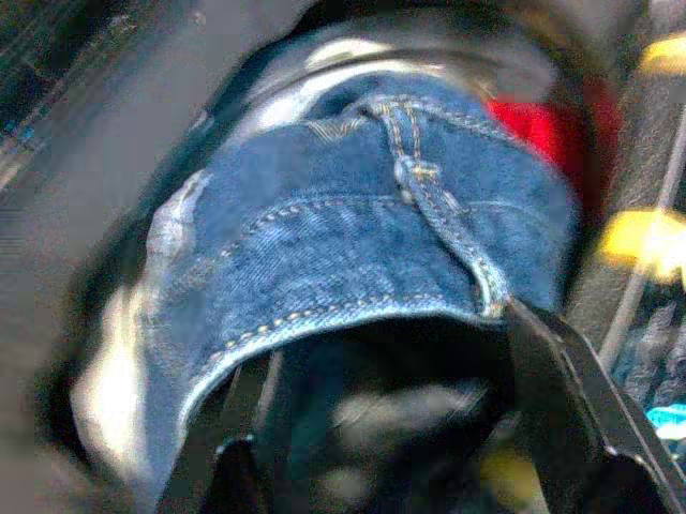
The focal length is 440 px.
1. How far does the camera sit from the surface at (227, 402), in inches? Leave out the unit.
2.8
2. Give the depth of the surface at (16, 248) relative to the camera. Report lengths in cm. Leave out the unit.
24.1
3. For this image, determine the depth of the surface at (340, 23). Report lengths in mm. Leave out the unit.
374
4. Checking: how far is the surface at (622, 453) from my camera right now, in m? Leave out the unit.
0.062
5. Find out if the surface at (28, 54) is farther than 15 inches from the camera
no
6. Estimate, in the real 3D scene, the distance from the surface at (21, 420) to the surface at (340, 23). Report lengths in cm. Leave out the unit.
36.7
